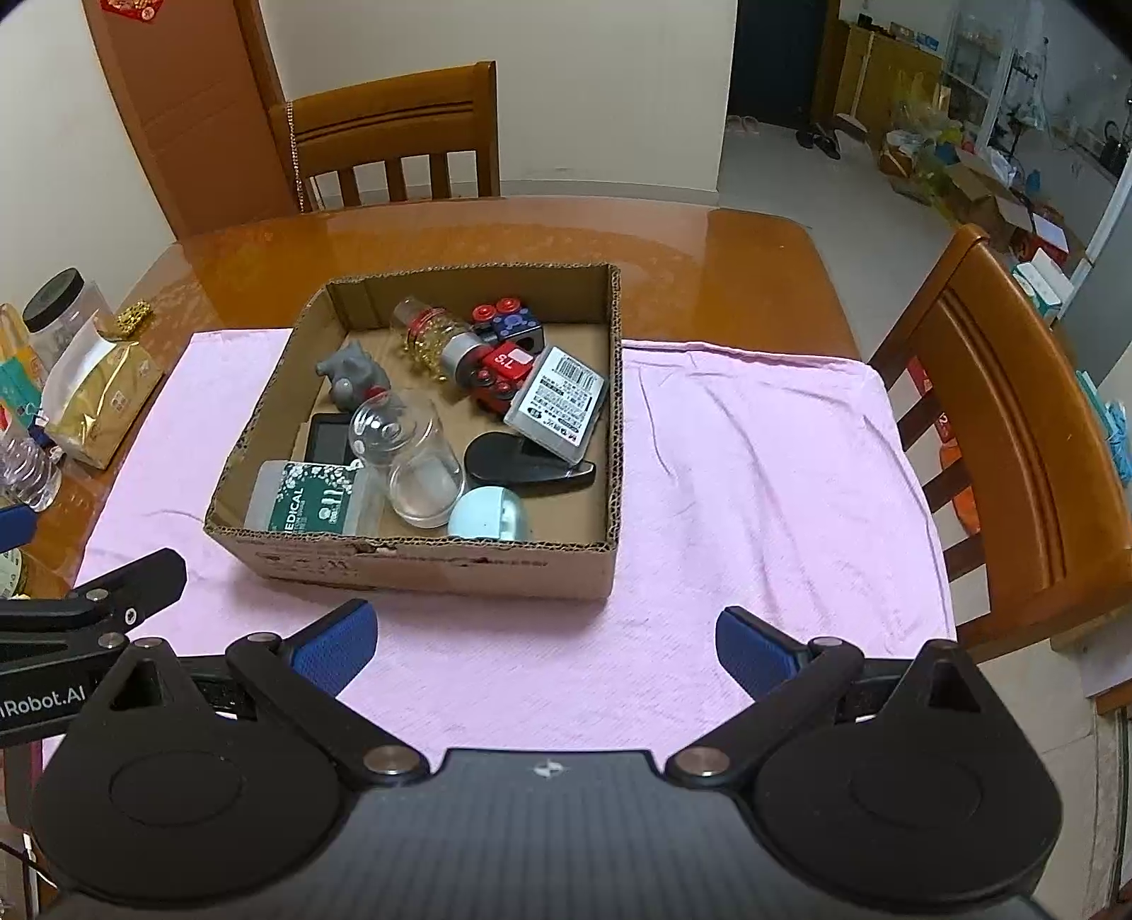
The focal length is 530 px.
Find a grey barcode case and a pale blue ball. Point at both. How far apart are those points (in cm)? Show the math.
Grey barcode case: pixel (562, 400), depth ≈ 34.3 cm
Pale blue ball: pixel (487, 512), depth ≈ 31.4 cm
Gap across the image ≈ 8.5 cm
Depth gap = 34.3 - 31.4 = 2.9 cm
Distance = √(gap across the image² + depth gap²) = √(8.5² + 2.9²) = 9.0 cm
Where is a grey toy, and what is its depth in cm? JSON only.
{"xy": [355, 372], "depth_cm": 34.1}
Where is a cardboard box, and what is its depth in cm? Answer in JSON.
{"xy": [432, 567], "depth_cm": 28.4}
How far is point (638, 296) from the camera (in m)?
0.47
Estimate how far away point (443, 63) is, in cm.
146.1
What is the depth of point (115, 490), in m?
0.38
